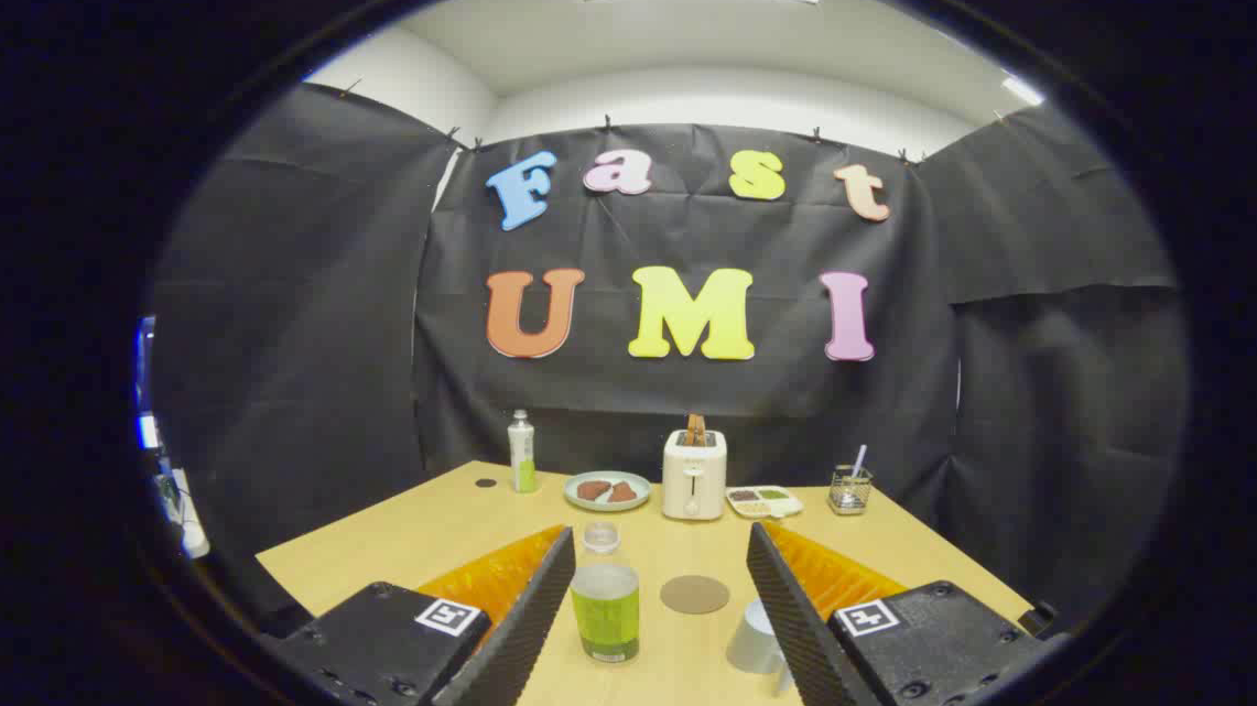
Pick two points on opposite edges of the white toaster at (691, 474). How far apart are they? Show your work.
Real size ≈ 11.8 cm
Edge pixels: (663, 473), (725, 476)
Size in the image = sqrt((725 - 663)^2 + (476 - 473)^2) = 62 px
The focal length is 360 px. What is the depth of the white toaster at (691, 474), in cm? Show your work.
Distance = focal length * real size / size in the image = 360 * 11.8 / 62 = 68.5 cm
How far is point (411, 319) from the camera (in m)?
0.90
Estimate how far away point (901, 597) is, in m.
0.06
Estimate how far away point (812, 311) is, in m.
0.91
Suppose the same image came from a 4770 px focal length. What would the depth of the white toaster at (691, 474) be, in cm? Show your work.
Distance = focal length * real size / size in the image = 4770 * 11.8 / 62 = 907.8 cm
